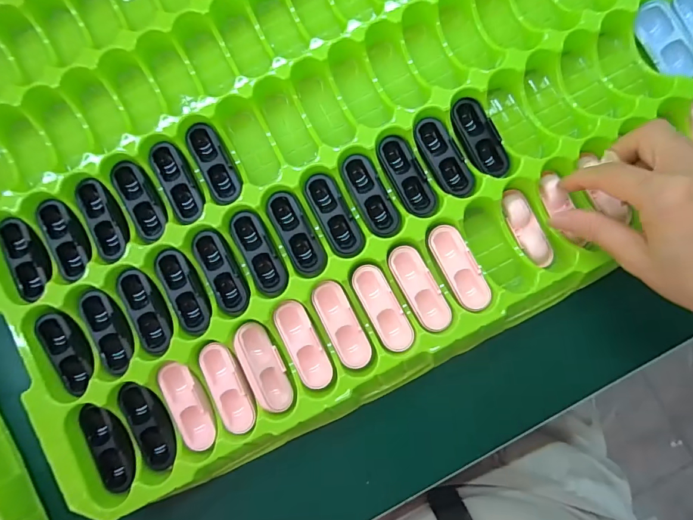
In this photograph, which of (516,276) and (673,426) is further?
(673,426)

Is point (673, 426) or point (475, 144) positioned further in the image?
point (673, 426)

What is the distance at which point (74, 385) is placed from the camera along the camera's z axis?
0.277 m

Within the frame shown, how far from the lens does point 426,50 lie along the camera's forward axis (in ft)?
0.988

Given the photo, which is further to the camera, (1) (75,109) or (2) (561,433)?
(2) (561,433)

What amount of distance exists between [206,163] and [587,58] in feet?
0.999

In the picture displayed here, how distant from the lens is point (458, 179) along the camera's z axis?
0.287 m

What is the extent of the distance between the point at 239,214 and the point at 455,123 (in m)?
0.176

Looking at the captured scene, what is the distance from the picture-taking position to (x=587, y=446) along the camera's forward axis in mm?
376

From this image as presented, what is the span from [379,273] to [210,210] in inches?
5.13

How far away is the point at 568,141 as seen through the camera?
0.893ft

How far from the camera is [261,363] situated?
0.272m

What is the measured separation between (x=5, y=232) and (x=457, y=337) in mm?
336

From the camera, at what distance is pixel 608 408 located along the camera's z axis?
1.082m

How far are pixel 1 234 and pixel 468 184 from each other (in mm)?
345

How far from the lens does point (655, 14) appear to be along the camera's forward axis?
287 mm

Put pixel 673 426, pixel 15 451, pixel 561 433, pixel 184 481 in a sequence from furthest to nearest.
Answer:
pixel 673 426, pixel 561 433, pixel 15 451, pixel 184 481

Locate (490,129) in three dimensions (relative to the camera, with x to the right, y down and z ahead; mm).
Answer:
(108, -98, 286)

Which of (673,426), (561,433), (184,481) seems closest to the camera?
(184,481)

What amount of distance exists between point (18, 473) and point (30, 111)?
0.878 ft

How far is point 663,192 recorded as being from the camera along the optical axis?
8.00 inches

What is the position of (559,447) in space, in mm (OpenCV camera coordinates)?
(198, 174, 355)

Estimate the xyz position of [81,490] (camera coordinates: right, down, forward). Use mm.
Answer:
(-176, 153, 255)
